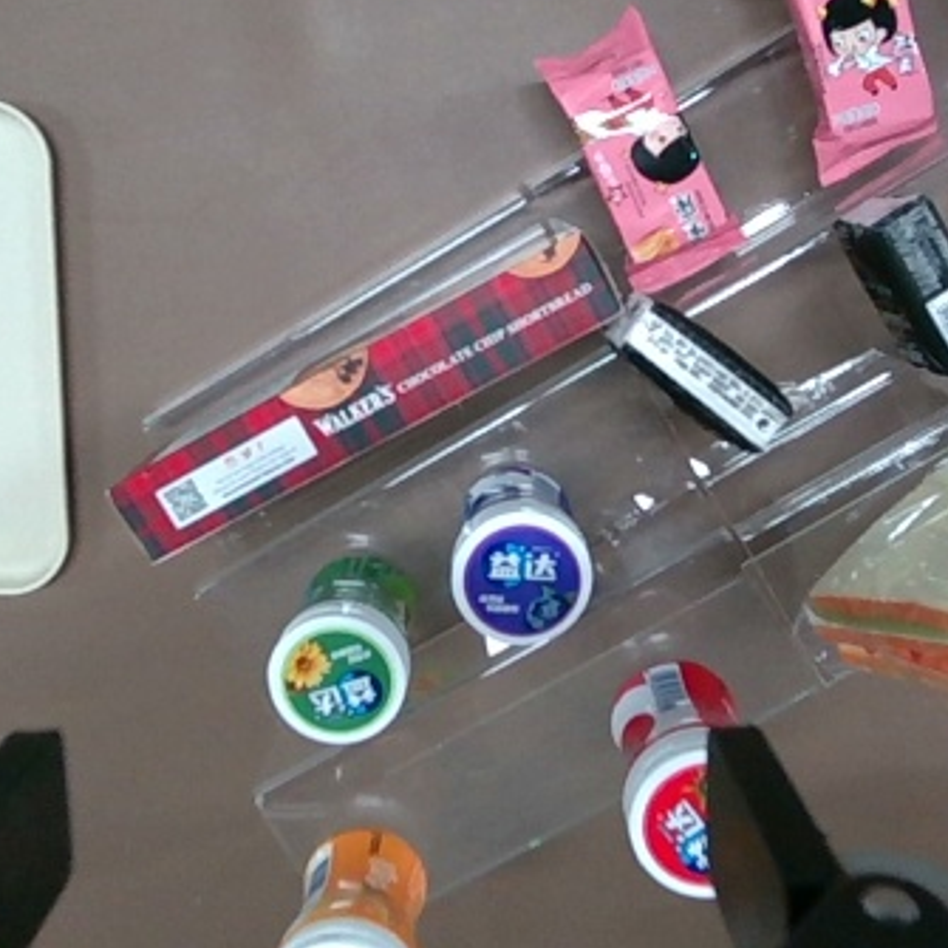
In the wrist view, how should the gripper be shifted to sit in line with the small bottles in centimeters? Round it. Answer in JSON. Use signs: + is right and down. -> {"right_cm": -2, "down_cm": 18}
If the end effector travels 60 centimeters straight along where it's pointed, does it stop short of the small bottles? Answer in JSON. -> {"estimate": false}
